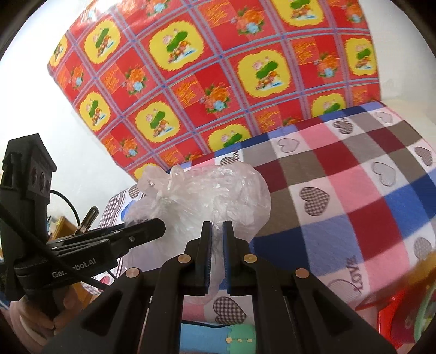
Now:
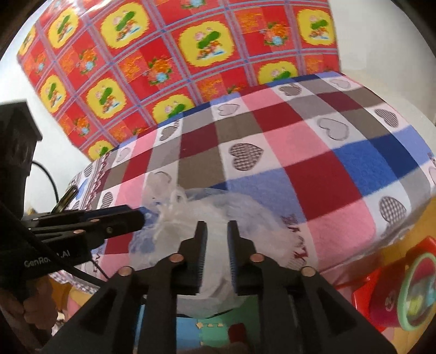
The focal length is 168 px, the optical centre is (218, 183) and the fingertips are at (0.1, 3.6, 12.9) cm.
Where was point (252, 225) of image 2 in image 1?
[325, 266]
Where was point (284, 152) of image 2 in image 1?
[347, 198]
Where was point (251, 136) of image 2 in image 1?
[317, 179]
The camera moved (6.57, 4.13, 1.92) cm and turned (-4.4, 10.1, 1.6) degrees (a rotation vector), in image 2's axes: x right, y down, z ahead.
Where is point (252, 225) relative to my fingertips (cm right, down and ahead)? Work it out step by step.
Match in image 1: (325, 266)
Lens distortion: too large to triangulate
Depth ≈ 15.3 cm
Right of the camera ≈ 3.2 cm
Down from the camera ≈ 4.0 cm
Offset = (right, down, depth) - fingertips = (3.2, 4.0, 15.3) - (0.1, 3.6, 12.9) = (3.1, 0.4, 2.4) cm
Between the fingers? no
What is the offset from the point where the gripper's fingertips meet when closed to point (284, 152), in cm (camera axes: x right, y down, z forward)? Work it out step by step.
Match in image 1: (347, 198)
Lens distortion: too large to triangulate
Depth ≈ 20.0 cm
Right of the camera ≈ 8.4 cm
Down from the camera ≈ -4.0 cm
Offset = (right, down, depth) - fingertips = (8.4, -4.0, 20.0) - (0.1, 3.6, 12.9) = (8.3, -7.6, 7.1) cm
Between the fingers? no
